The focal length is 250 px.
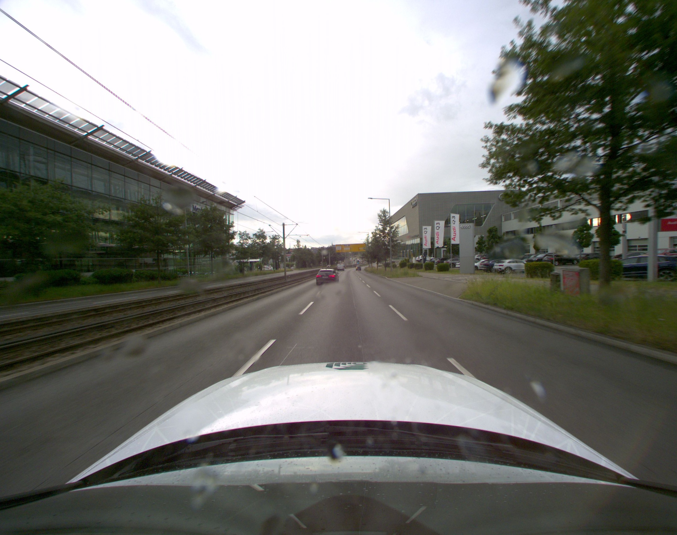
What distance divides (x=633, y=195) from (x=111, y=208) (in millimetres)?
28568

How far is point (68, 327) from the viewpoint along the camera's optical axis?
749 centimetres

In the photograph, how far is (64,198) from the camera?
62.2ft

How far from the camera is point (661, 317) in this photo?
475 cm

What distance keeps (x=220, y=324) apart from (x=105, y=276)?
108 ft

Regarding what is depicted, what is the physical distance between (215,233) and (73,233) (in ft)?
68.6

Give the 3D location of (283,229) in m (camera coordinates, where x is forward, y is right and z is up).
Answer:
(33.31, -7.87, 4.76)

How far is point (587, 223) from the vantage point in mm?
32999

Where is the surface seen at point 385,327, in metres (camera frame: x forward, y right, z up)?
(6.43, 1.06, -1.54)

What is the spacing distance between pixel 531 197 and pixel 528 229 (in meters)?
69.2

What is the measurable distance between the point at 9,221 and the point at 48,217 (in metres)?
1.86

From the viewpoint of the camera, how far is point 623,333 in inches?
191

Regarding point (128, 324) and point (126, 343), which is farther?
point (128, 324)

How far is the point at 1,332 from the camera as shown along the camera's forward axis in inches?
263

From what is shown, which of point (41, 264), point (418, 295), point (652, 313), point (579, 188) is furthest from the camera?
point (41, 264)

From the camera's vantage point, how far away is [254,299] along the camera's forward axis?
12268mm

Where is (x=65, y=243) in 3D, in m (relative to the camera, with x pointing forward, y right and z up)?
(19.56, -21.47, 1.74)

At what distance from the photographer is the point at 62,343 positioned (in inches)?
233

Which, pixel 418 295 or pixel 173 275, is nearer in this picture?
pixel 418 295

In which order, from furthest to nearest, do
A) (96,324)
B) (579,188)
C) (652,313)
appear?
(96,324), (579,188), (652,313)

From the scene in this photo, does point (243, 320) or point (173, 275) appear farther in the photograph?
point (173, 275)

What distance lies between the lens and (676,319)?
15.6 ft

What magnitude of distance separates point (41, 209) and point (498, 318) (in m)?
28.9
